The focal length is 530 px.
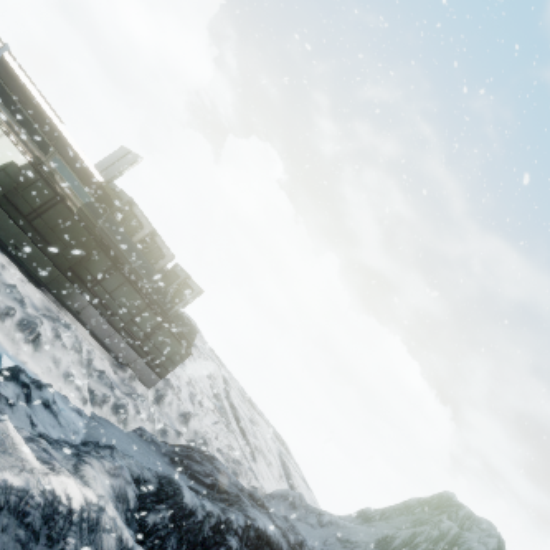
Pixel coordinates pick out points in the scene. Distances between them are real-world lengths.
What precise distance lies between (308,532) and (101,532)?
1033 inches

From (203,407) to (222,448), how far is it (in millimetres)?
3309

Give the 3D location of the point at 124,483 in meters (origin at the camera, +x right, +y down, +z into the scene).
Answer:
(-3.19, 4.42, 11.41)

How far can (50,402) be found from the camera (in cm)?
1453

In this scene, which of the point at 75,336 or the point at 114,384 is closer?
the point at 75,336

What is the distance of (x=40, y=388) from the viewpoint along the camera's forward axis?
568 inches

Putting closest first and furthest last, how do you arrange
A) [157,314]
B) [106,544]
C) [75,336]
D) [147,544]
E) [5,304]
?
[106,544] → [147,544] → [5,304] → [75,336] → [157,314]

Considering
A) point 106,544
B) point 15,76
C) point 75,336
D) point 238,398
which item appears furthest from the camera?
point 238,398

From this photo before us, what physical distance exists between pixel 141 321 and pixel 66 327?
16.0 feet

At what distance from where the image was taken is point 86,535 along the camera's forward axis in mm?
7366

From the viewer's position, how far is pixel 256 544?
14014mm

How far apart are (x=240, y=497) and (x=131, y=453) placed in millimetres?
3922

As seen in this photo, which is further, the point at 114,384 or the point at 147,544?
the point at 114,384

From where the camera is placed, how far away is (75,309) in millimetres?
21735

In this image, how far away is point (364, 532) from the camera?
109 ft

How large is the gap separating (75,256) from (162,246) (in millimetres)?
4687

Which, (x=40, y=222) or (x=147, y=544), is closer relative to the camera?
(x=147, y=544)

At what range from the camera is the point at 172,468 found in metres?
18.9

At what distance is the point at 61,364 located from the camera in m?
17.5

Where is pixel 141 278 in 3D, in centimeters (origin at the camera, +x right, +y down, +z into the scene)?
(-559, 12, 2231)

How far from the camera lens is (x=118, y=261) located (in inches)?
876

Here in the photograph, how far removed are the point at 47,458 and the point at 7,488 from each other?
3.54 m

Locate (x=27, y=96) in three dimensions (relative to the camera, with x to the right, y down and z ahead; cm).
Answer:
(-946, -684, 2045)
